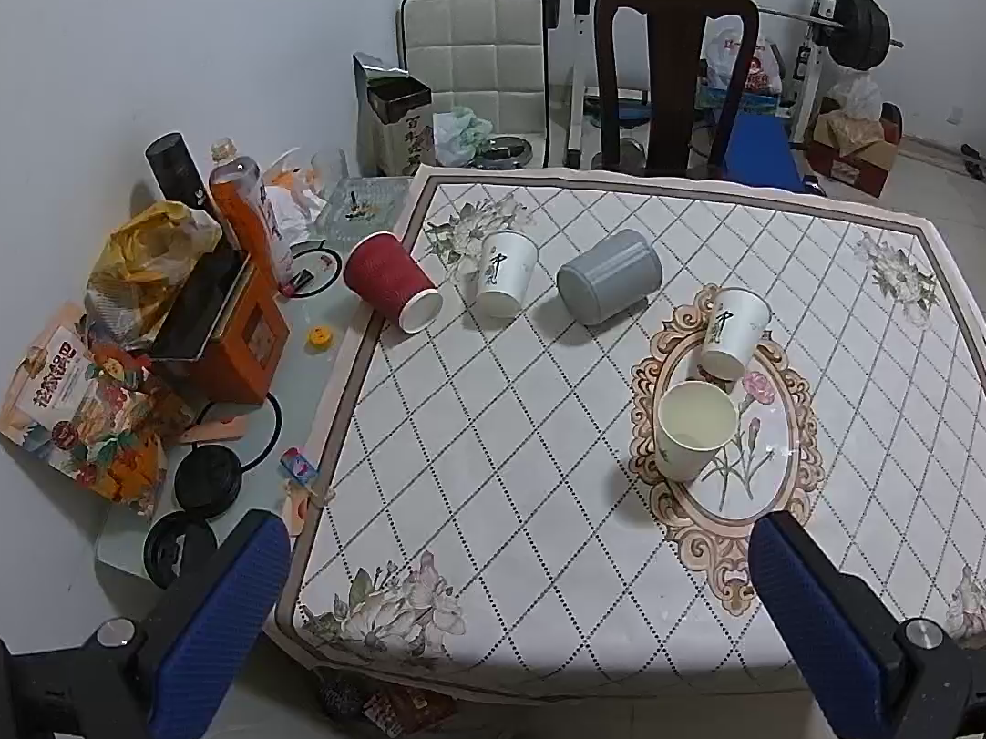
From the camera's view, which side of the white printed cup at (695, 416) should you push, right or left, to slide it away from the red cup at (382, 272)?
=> Left
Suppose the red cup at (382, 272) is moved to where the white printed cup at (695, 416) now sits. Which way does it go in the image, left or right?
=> Right
